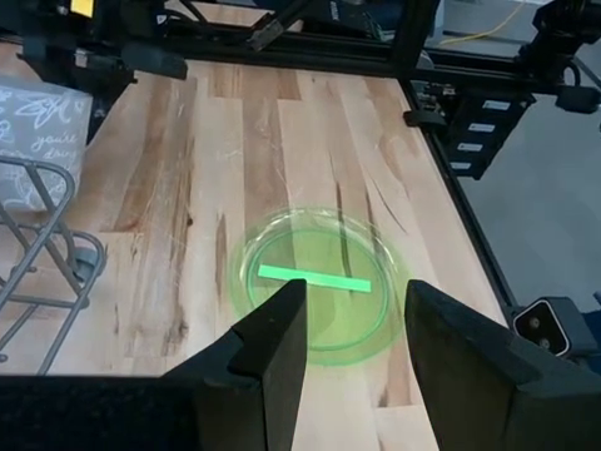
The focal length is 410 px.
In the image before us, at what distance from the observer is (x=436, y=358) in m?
0.080

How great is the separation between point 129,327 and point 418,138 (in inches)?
15.89

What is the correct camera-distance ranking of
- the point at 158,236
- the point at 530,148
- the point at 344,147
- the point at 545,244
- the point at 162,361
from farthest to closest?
1. the point at 530,148
2. the point at 545,244
3. the point at 344,147
4. the point at 158,236
5. the point at 162,361

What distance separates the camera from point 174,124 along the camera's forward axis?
18.46 inches

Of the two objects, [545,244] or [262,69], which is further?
[545,244]

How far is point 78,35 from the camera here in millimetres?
331

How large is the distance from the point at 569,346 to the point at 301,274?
21.4cm

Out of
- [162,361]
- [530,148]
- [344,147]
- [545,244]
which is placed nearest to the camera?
[162,361]

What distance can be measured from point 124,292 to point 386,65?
487 millimetres

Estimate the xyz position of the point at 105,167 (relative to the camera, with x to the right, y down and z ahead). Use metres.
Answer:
(-0.196, -0.058, 0.410)

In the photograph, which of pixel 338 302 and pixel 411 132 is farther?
pixel 411 132

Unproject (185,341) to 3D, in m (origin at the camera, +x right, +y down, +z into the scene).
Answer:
(-0.087, 0.088, 0.308)

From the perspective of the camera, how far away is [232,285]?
13.56 inches

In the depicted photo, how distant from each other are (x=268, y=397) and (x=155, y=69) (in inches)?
13.12

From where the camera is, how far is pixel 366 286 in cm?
36.4

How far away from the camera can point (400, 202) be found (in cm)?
44.1

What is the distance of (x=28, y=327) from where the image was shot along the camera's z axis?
298 millimetres

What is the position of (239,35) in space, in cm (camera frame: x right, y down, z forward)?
(-8.6, -26.9, 57.7)

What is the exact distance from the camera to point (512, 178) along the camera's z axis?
165.6 cm

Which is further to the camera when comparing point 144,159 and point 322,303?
point 144,159

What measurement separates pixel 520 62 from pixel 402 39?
0.236m

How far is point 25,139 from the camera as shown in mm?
284

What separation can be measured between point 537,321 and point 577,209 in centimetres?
157.2
